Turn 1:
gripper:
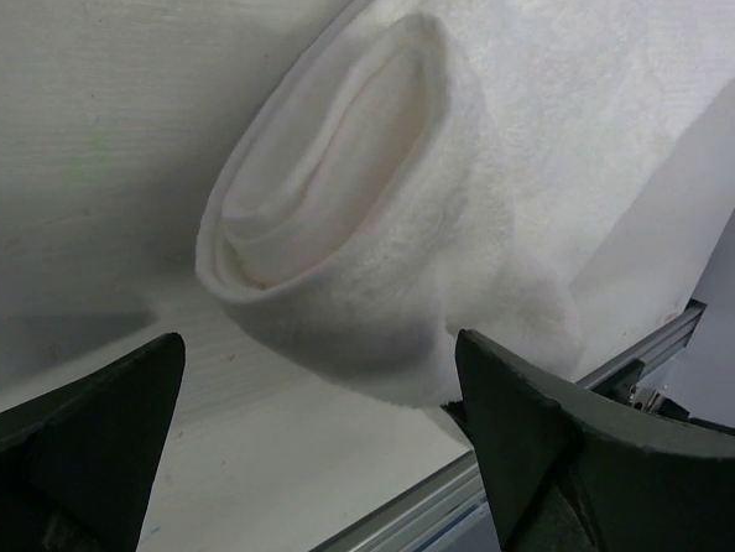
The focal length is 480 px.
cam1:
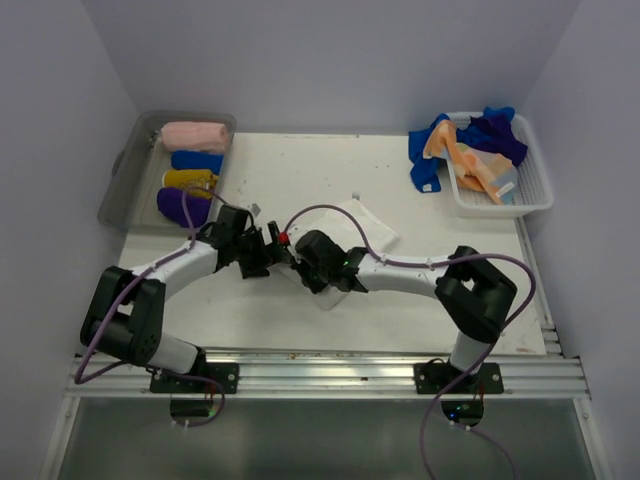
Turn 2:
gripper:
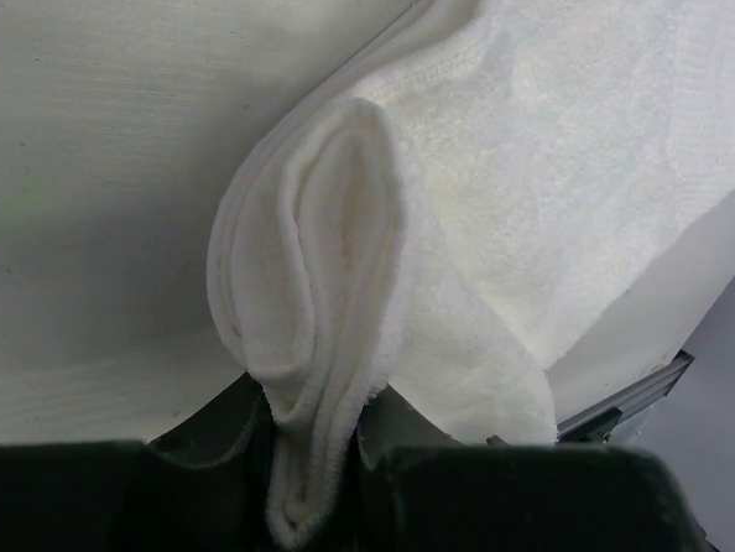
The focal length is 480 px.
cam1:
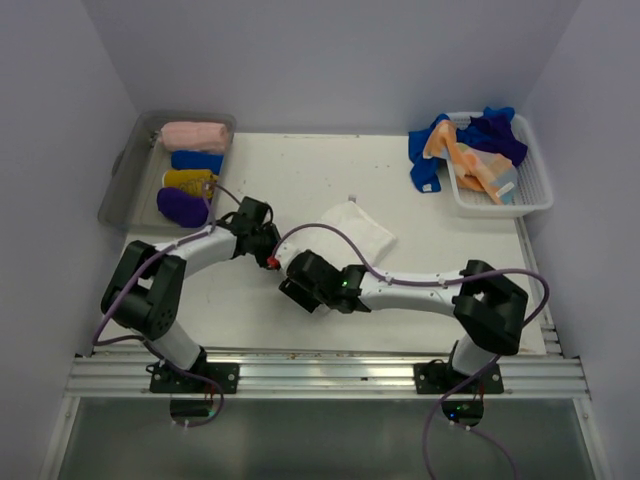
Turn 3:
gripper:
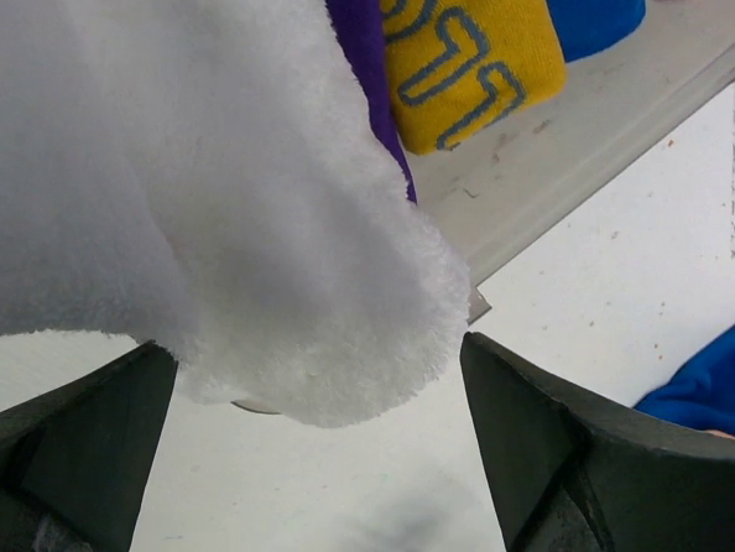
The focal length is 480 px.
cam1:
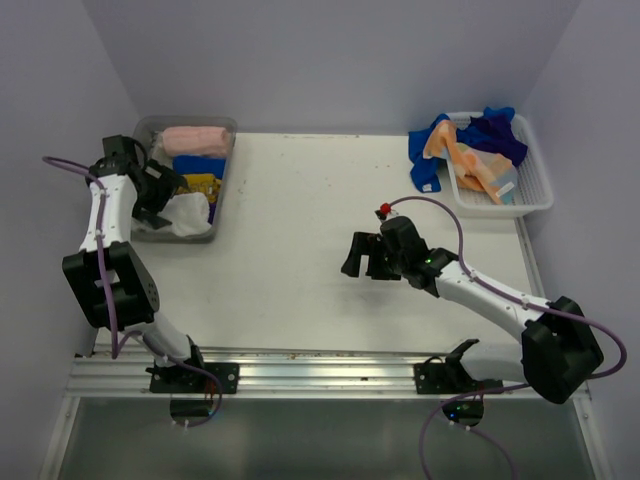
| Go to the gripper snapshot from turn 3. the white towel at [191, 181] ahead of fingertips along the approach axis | 23 mm |
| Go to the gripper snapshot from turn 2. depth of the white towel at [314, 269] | 113 mm |
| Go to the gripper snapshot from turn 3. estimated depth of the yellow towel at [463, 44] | 214 mm |
